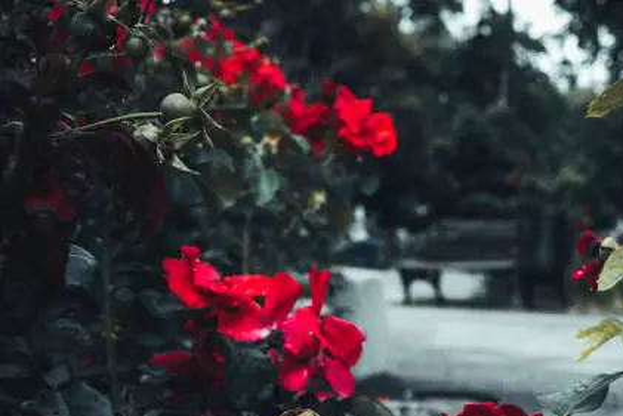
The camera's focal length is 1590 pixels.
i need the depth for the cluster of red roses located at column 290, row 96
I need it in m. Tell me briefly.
Its depth is about 1.42 m.
